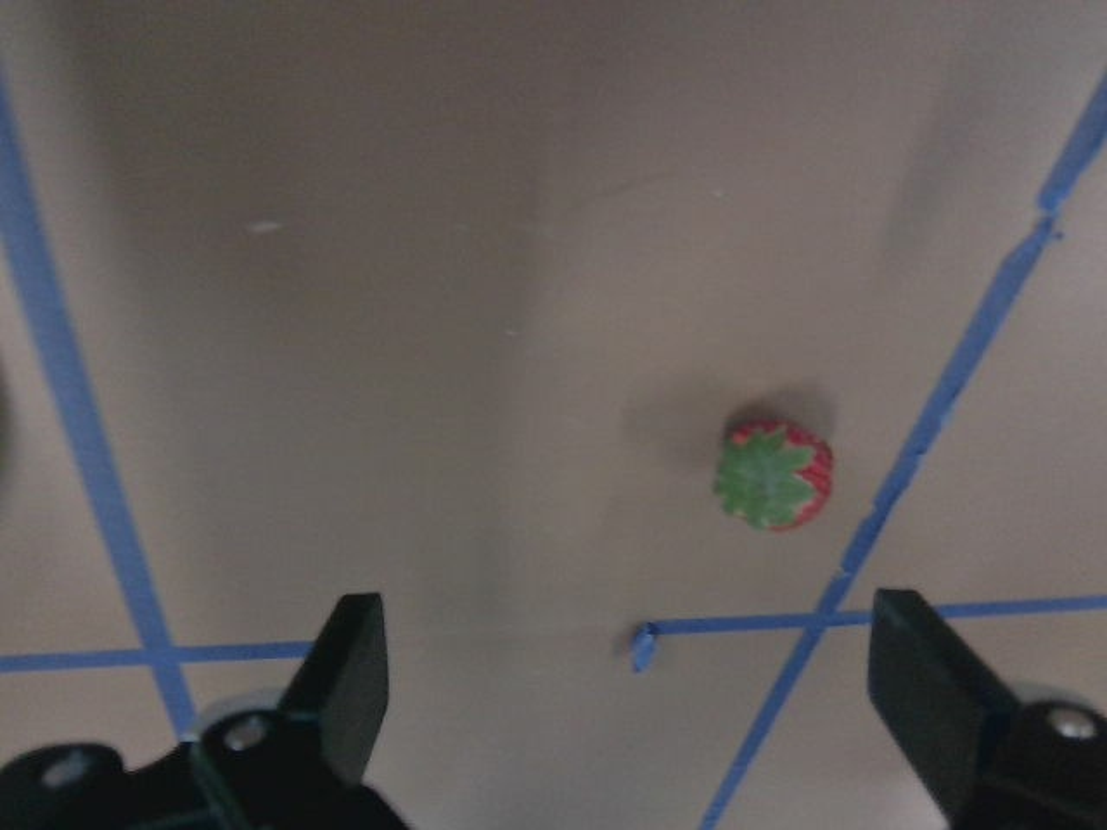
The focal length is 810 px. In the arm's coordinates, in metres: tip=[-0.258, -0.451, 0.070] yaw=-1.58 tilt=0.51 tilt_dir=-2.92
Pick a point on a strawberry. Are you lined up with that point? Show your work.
Strawberry: pixel (774, 467)
Spot straight below the gripper: (577, 378)
Gap right in the image ~ 0.049 m
Gap up in the image ~ -0.019 m
Image right, in the arm's axes = (cos(yaw), sin(yaw)) = (cos(-1.58), sin(-1.58)) = (-0.009, -1.000)
Image up, in the arm's axes = (-sin(yaw), cos(yaw)) = (1.000, -0.009)
Move = gap right * image right + gap up * image up = 0.049 * (-0.009, -1.000) + (-0.019) * (1.000, -0.009) = (-0.019, -0.049) m
Target = tip + move = (-0.258, -0.451) + (-0.019, -0.049) = (-0.277, -0.500) m
Distance to move = sqrt((-0.019)**2 + (-0.049)**2) = 0.053 m
Lined up (within 0.02 m)? 0.053 >= 0.02, so no
